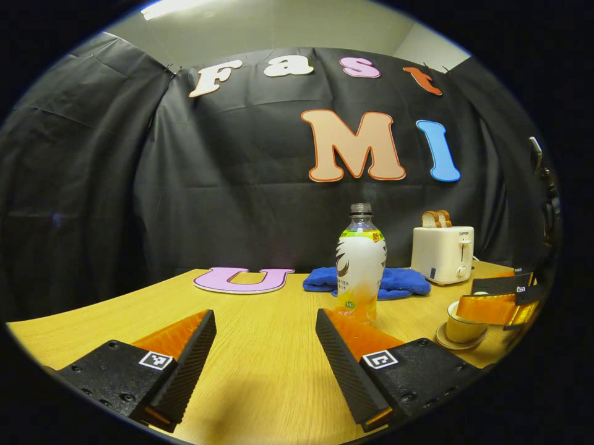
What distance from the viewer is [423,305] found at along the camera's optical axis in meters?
0.317

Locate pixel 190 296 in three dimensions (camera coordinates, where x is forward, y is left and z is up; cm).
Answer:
(39.7, 25.3, -20.5)

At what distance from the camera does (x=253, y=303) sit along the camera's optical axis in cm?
39.1

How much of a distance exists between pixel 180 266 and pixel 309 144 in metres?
0.778

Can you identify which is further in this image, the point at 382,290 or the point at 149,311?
the point at 382,290

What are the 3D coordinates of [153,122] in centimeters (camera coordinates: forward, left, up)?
(74.6, 76.4, 64.6)

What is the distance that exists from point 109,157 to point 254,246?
83.3 cm

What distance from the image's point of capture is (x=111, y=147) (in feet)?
1.790

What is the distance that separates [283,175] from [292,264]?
0.377m

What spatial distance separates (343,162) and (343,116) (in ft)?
0.786

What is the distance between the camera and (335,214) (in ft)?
2.284

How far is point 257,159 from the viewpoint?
0.717m

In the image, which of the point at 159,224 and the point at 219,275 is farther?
the point at 159,224

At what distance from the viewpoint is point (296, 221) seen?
0.709 metres

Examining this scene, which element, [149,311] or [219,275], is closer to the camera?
[149,311]

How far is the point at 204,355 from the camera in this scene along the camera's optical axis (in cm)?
8.5

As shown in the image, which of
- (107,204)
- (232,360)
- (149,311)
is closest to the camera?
(232,360)

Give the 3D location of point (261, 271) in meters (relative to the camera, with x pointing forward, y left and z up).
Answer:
(0.687, 0.126, -0.203)

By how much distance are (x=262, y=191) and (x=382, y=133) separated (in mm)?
555

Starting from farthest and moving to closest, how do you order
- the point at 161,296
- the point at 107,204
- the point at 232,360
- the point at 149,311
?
the point at 107,204, the point at 161,296, the point at 149,311, the point at 232,360

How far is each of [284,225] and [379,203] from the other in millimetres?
363

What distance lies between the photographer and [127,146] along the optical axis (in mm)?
645

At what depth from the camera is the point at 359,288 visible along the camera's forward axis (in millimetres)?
218
